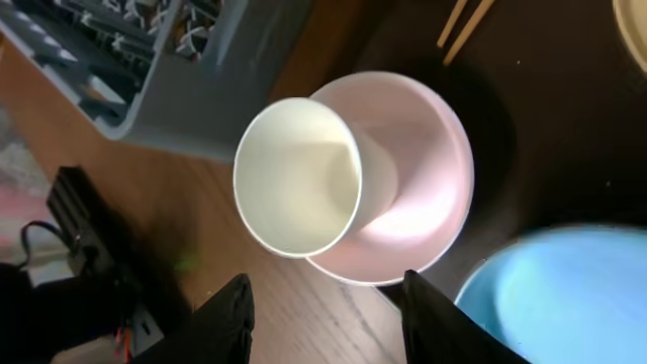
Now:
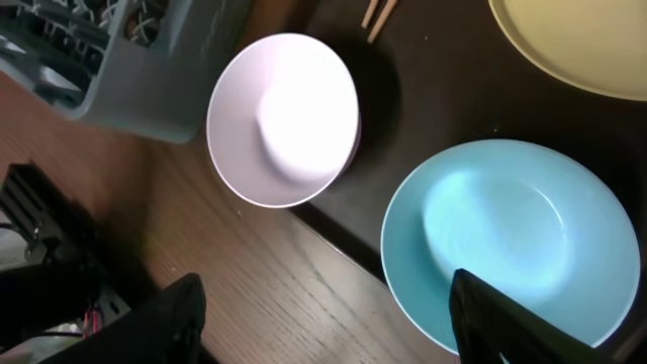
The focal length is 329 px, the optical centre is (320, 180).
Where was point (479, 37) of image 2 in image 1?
[595, 61]
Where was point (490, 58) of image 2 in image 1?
[610, 88]
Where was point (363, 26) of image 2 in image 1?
[439, 45]
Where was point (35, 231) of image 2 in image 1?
[77, 237]
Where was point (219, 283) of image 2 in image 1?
[256, 317]
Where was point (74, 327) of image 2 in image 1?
[106, 343]
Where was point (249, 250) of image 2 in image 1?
[290, 286]
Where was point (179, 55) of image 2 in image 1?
[227, 69]
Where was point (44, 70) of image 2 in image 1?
[93, 79]
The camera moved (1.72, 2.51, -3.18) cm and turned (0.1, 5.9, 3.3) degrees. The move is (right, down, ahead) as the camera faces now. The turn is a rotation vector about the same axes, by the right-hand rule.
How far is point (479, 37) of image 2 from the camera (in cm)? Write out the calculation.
Same point in image 1: (595, 61)
Lens distortion: small
Without the rotation = (595, 61) rotated by (-0.1, -5.9, -3.3) degrees = (535, 57)
Parallax in x = 535 - 479 = 56 px
Pixels from centre = 535 - 320 = 215 px
Depth = (focal length * move right - pixels from centre * move ahead) / parallax = (329 * 1.72 - 215 * (-3.18)) / 56 = (565.88 - (-683.7)) / 56 = 1249.58 / 56 = 22.3 cm
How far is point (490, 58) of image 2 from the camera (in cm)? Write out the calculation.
Same point in image 1: (610, 88)
Lens distortion: small
Without the rotation = (610, 88) rotated by (-0.1, -5.9, -3.3) degrees = (549, 81)
Parallax in x = 549 - 490 = 59 px
Pixels from centre = 549 - 320 = 229 px
Depth = (focal length * move right - pixels from centre * move ahead) / parallax = (329 * 1.72 - 229 * (-3.18)) / 59 = (565.88 - (-728.22)) / 59 = 1294.1 / 59 = 21.9 cm
